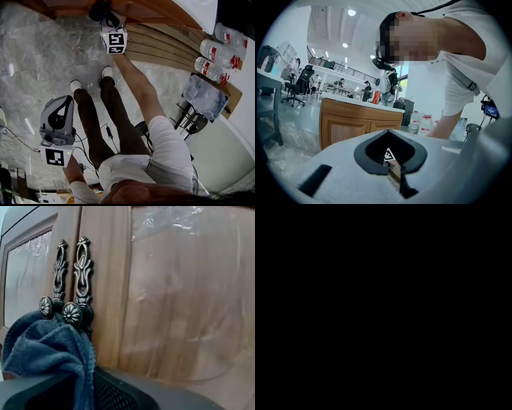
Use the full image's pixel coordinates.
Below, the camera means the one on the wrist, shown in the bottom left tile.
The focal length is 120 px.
Okay, how far behind the point at [67, 259] does the point at [8, 284] sit? Answer in a sentence. Behind the point at [67, 259], at a greater camera distance, sits the point at [8, 284], by 0.050 m.
How far is the point at [72, 295] beyond the point at [52, 351] as seen from the camera? Answer in a sentence. The distance from the camera to the point at [72, 295] minus the distance to the point at [52, 351] comes out to 0.041 m.
Need the closer of the dark blue terry cloth at [54, 348] and the point at [74, 237] to the camera. Answer in a sentence. Weighing the dark blue terry cloth at [54, 348] against the point at [74, 237] for camera distance, the nearer is the dark blue terry cloth at [54, 348].
Between the point at [8, 284] and the dark blue terry cloth at [54, 348], what's the distance? Answer in a sentence. A string stretched from the point at [8, 284] to the dark blue terry cloth at [54, 348] would measure 0.225 m.
Let me know the depth of the point at [5, 286]. Answer in a sentence. Measured from the camera, the point at [5, 286] is 0.177 m away.
